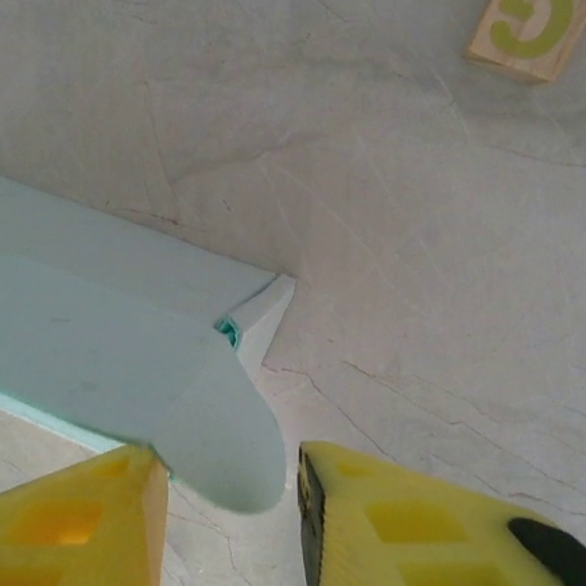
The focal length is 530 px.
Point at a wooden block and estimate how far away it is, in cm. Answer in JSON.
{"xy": [535, 18], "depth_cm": 16.7}
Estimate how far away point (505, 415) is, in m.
0.20
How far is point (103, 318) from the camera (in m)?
0.12
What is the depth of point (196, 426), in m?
0.10
